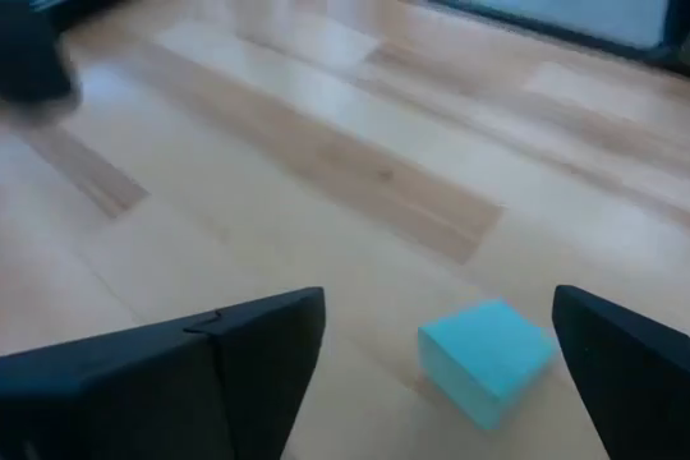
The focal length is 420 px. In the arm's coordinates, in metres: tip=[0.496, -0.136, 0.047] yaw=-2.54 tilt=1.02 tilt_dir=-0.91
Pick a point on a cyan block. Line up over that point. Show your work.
Cyan block: at (487, 352)
Going straight down, the gripper lands at: (442, 346)
Gap right in the picture: about 0.013 m
Gap up in the picture: about -0.002 m
Picture right, in the arm's axes = (cos(yaw), sin(yaw)) = (cos(-2.54), sin(-2.54)) = (-0.824, -0.566)
Picture up, in the arm's axes = (-sin(yaw), cos(yaw)) = (0.566, -0.824)
Move = gap right * picture right + gap up * picture up = 0.013 * (-0.824, -0.566) + (-0.002) * (0.566, -0.824) = (-0.012, -0.006) m
Target = tip + move = (0.496, -0.136) + (-0.012, -0.006) = (0.484, -0.142) m
Distance to move = sqrt((-0.012)^2 + (-0.006)^2) = 0.013 m
Lined up already (within 0.02 m)? 0.013 < 0.02, so yes
